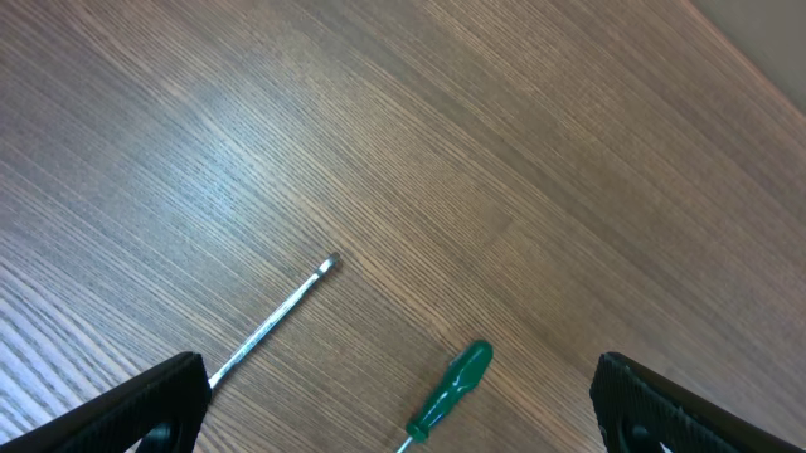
> If you removed whichever of the green-handled screwdriver at (469, 365) or the thin metal shaft at (329, 264) is further left in the image, which would remain?
the green-handled screwdriver
> After turning the picture upside down, would the thin metal shaft at (329, 264) end up nearer the bottom edge than the green-handled screwdriver at (469, 365)?
yes
> In a horizontally flipped copy of this photo, which side would the green-handled screwdriver at (469, 365) be on compared with the thin metal shaft at (329, 264), left or right?
left
